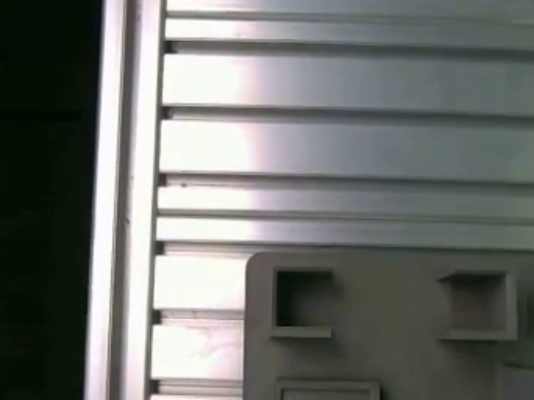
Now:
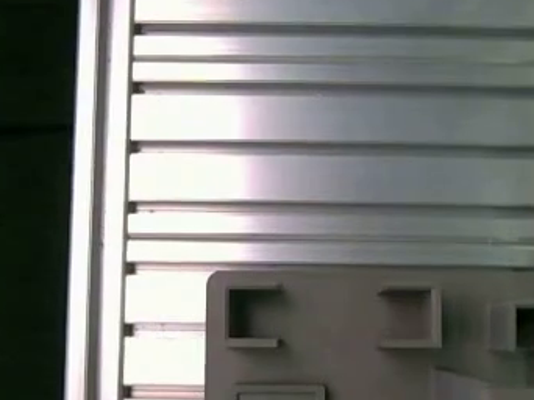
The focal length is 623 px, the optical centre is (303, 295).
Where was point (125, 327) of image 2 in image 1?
[153, 313]
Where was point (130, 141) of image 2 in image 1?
[161, 106]
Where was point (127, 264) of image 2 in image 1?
[156, 244]
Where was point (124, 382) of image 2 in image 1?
[151, 375]
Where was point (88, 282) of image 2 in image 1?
[112, 263]
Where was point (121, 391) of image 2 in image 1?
[148, 385]
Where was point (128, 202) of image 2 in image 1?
[159, 174]
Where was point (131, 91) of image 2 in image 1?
[164, 50]
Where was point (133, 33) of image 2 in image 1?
out of view
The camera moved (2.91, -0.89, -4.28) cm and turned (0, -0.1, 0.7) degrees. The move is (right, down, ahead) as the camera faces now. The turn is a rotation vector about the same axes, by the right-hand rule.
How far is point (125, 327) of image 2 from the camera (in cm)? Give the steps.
Same point in image 1: (153, 313)
Lens distortion: small
Without the rotation = (153, 313) rotated by (0, 0.1, -0.7) degrees = (154, 315)
Parallax in x = 154 - 125 = 29 px
Pixels from centre = 154 - 303 = -149 px
Depth = (focal length · move right - pixels from centre · move ahead) / parallax = (623 · 2.91 - (-149) · (-4.28)) / 29 = (1812.93 - 637.72) / 29 = 1175.21 / 29 = 40.5 cm
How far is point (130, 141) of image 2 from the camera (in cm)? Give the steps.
Same point in image 1: (161, 106)
Lens distortion: small
Without the rotation = (161, 106) rotated by (0, 0.1, -0.7) degrees = (160, 108)
Parallax in y = 108 - 141 = -33 px
Pixels from centre = 108 - 295 = -187 px
Depth = (focal length · move down - pixels from centre · move ahead) / parallax = (623 · (-0.89) - (-187) · (-4.28)) / (-33) = (-554.47 - 800.36) / (-33) = -1354.83 / (-33) = 41.1 cm
